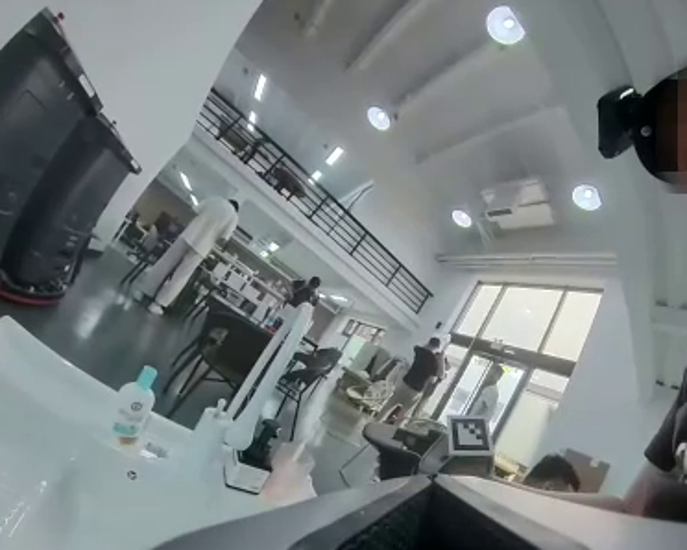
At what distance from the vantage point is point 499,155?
14.159 ft

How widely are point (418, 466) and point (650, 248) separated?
7.218ft

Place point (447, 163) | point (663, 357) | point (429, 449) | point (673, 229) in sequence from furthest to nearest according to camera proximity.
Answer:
point (447, 163) > point (663, 357) > point (673, 229) > point (429, 449)

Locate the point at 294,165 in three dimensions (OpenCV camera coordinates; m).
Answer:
(-1.020, -2.191, 5.781)

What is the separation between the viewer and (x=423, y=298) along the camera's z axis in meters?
6.67

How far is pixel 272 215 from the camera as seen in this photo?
18.271 feet

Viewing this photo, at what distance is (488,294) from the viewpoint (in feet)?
18.57

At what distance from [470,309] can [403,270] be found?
70.54 inches

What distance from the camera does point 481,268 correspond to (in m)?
5.93

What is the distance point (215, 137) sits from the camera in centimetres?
521.8

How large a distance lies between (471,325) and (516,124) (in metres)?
3.98

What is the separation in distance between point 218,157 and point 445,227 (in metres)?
5.08

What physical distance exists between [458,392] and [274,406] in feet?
12.59

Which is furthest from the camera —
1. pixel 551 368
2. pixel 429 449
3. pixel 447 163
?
pixel 447 163

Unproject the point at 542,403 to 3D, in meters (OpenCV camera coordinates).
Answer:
(3.060, 1.968, 3.318)

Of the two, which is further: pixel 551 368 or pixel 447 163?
pixel 447 163

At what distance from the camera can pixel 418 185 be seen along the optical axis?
632.6 cm

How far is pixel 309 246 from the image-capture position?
579.0 cm

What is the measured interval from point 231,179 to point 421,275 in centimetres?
454.7

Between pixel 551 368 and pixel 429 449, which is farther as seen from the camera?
pixel 551 368

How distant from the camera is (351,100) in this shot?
208.38 inches

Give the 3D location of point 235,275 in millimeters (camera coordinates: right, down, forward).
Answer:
(-1964, -20, 5257)

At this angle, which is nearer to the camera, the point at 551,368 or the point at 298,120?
the point at 551,368
